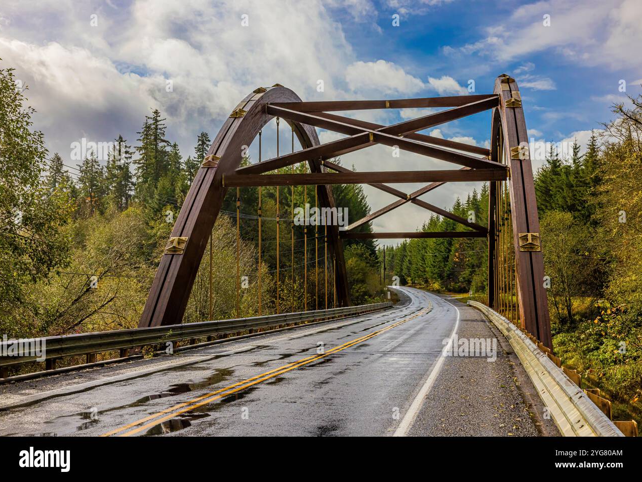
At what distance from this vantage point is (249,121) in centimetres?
1812

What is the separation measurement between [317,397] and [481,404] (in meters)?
2.33

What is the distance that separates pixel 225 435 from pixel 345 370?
5354mm

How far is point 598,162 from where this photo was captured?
114 feet

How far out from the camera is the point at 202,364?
11461mm

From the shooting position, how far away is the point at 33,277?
15.4 m

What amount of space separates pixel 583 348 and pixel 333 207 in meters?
16.4

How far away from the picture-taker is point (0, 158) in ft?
49.0

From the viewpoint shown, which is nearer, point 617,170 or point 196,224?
point 196,224

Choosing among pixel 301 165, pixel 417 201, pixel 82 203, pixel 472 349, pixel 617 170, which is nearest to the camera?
pixel 472 349

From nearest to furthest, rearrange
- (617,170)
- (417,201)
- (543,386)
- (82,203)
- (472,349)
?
(543,386) < (472,349) < (617,170) < (417,201) < (82,203)

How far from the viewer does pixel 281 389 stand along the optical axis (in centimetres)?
844

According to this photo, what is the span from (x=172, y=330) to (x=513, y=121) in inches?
474

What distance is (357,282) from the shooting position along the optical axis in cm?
6488

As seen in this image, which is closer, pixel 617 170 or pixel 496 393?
pixel 496 393

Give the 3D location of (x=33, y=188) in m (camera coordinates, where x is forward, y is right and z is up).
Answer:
(15.53, -8.49, 1.55)

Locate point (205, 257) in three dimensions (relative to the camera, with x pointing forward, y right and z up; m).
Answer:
(33.22, -7.30, -1.05)

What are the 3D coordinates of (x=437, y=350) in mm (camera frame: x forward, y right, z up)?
(14414, 3207, -2993)

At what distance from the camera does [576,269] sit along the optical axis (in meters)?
39.2

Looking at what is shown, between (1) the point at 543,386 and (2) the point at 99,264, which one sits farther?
(2) the point at 99,264

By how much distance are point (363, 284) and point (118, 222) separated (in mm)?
30289

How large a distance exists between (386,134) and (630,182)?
31.6 ft
